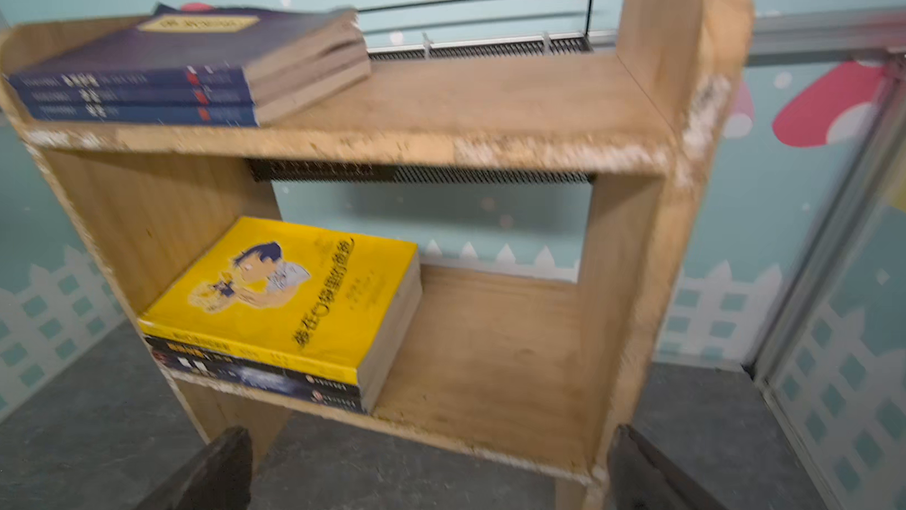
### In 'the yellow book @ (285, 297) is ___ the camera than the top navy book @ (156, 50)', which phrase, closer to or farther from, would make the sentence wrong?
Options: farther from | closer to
closer to

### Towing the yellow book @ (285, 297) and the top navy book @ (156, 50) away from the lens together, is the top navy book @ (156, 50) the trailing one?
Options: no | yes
yes

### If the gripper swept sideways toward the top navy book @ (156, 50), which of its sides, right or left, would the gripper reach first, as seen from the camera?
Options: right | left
right

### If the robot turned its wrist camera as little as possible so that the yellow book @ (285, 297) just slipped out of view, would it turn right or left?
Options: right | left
right

